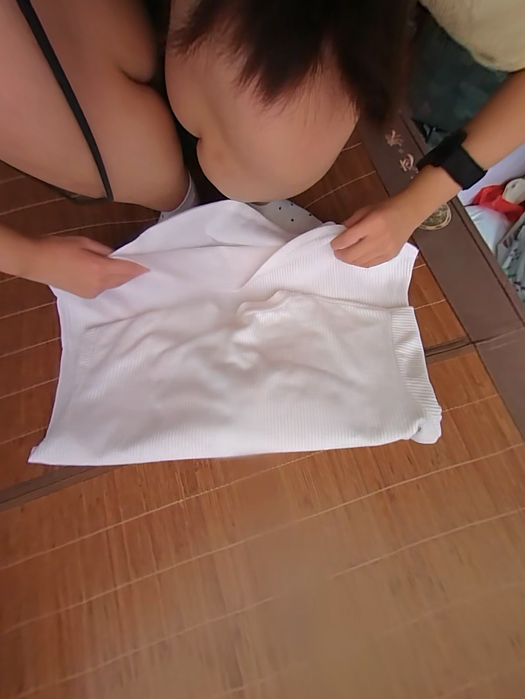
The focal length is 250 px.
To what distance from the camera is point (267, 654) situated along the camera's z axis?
0.298m

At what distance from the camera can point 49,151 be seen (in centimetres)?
16.2

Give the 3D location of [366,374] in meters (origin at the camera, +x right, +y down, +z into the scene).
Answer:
(0.153, 0.037, 0.365)

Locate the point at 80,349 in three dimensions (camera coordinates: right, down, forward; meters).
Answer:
(-0.296, 0.001, 0.403)

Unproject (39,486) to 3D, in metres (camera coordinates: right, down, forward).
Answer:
(-0.320, 0.196, 0.356)

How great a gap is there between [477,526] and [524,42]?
0.519 metres

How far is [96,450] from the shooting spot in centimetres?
33.3

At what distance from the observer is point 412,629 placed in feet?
1.004

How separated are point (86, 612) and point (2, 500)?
0.192 m

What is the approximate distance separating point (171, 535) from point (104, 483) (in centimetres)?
11.8

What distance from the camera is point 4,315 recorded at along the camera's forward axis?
43.6 centimetres

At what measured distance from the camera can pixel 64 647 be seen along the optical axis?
1.025 ft

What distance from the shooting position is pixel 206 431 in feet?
1.069

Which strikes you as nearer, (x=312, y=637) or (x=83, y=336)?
(x=312, y=637)

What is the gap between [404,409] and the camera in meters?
0.340

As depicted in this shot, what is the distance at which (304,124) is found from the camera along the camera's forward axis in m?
0.147

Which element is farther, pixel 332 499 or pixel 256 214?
pixel 256 214

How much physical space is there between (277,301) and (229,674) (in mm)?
493

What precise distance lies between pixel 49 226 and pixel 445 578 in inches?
33.38

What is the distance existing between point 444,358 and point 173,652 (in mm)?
548

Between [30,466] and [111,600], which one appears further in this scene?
[30,466]
